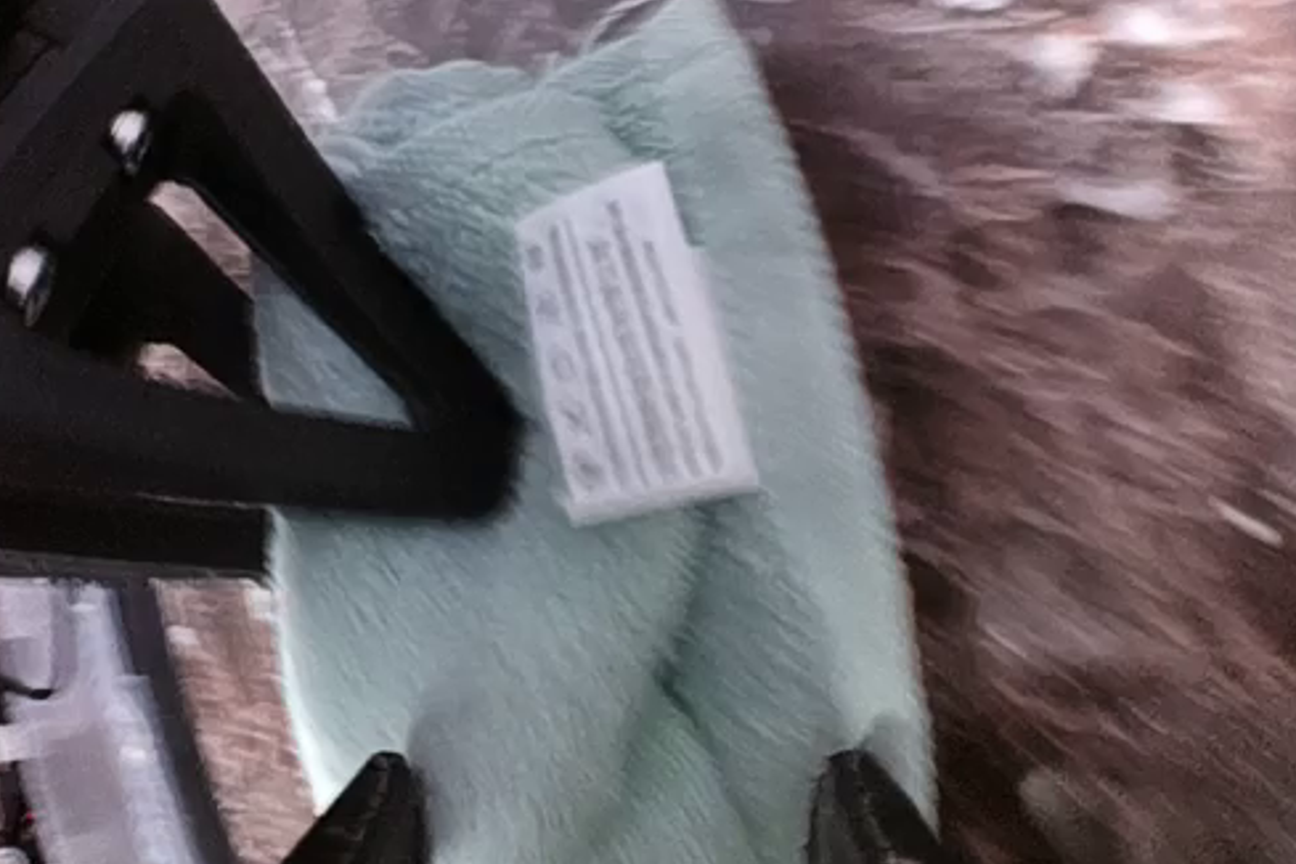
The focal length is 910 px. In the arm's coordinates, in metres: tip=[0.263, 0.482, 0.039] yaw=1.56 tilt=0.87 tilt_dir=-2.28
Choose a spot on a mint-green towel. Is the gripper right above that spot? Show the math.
Mint-green towel: pixel (621, 701)
Going straight down, the gripper lands at: (619, 799)
Error right in the picture ≈ 0.000 m
Error up in the picture ≈ 0.012 m
Picture right, in the arm's axes = (cos(yaw), sin(yaw)) = (cos(1.56), sin(1.56)) = (0.011, 1.000)
Picture up, in the arm's axes = (-sin(yaw), cos(yaw)) = (-1.000, 0.011)
Move = error right × picture right + error up × picture up = 0.000 × (0.011, 1.000) + 0.012 × (-1.000, 0.011) = (-0.012, 0.000) m
New position = tip + move = (0.263, 0.482) + (-0.012, 0.000) = (0.251, 0.482) m
Distance to move = √((-0.012)² + 0.000²) = 0.012 m
Lined up (within 0.02 m)? 0.012 < 0.02, so yes
